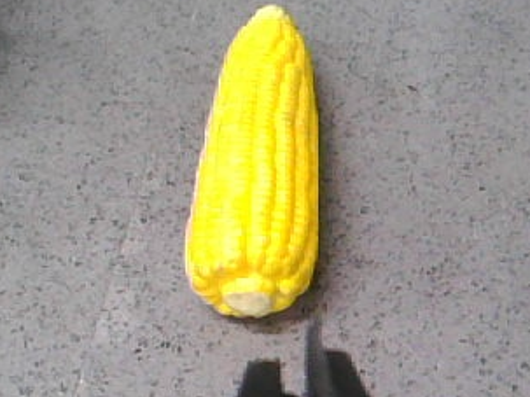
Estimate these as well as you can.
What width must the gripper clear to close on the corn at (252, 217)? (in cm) 4.8
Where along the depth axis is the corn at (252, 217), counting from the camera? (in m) 0.320
